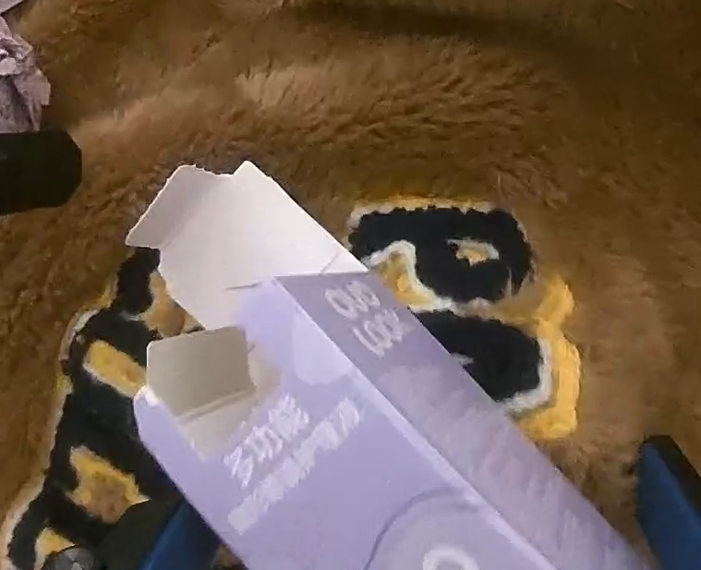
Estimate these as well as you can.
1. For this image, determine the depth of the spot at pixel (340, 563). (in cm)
I'd estimate 8.3 centimetres.
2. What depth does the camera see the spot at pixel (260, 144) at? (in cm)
I'd estimate 13.7 centimetres.
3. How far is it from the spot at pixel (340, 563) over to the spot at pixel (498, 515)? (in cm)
Close to 2.7 centimetres.
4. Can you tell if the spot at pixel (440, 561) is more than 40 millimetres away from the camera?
Yep
